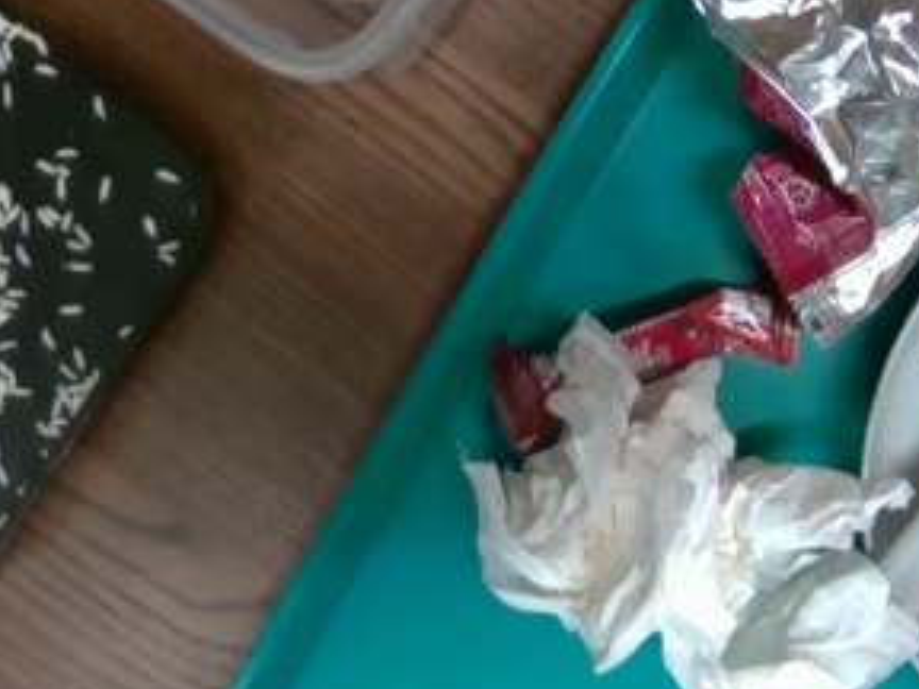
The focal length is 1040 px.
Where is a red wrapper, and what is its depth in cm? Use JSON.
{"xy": [808, 224], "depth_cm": 24.7}
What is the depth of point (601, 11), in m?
0.277
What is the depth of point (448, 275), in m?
0.295
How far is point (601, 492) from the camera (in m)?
0.249
